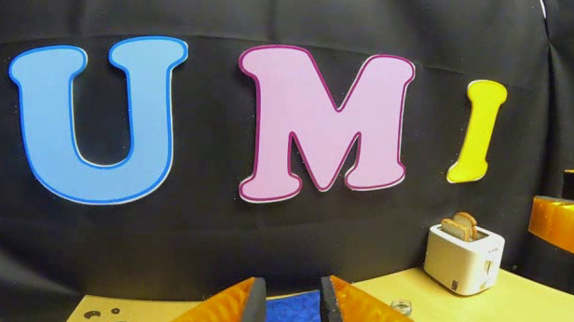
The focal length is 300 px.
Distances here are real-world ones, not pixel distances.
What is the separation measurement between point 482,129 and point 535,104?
10.43 inches

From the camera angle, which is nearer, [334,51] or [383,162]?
[334,51]

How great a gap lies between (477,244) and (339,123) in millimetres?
447

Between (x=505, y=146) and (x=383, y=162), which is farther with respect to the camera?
(x=505, y=146)

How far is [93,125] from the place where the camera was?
40.3cm

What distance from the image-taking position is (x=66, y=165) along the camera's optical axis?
15.46 inches

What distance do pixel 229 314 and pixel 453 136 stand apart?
642mm

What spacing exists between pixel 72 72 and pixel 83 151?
150mm

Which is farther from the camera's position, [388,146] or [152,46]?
[388,146]

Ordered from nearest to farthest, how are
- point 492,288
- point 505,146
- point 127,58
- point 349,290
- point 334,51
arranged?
point 349,290, point 127,58, point 334,51, point 492,288, point 505,146

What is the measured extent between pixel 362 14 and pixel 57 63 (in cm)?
56.5

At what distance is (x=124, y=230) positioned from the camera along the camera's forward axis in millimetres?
481

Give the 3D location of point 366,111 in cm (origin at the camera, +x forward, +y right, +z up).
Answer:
(52.9, 14.9, 10.4)

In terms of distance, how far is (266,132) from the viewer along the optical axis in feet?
1.627

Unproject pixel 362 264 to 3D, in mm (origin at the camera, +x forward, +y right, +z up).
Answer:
(669, 185, -292)

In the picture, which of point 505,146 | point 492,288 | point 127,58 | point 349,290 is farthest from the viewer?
point 505,146

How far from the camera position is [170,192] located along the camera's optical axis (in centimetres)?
48.2

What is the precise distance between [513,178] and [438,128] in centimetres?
36.7

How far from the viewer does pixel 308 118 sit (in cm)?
50.6

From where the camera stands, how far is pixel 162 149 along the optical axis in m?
0.450

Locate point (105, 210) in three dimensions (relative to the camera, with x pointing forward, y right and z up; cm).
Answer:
(45.5, -32.5, -10.8)

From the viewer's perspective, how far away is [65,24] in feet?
1.142

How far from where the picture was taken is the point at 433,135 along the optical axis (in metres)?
0.581
